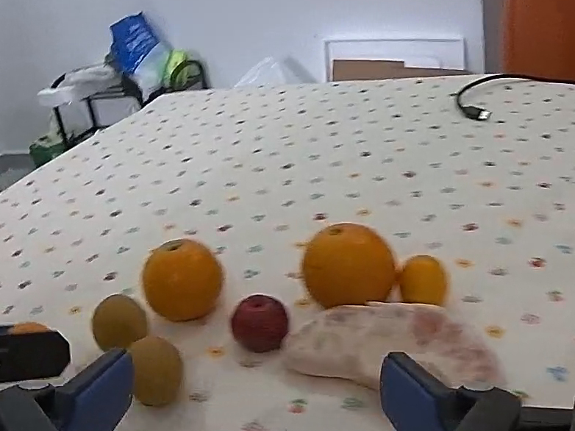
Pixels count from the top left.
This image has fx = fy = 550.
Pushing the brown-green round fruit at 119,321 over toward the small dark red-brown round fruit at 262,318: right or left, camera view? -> Right.
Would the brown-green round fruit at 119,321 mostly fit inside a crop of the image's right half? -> No.
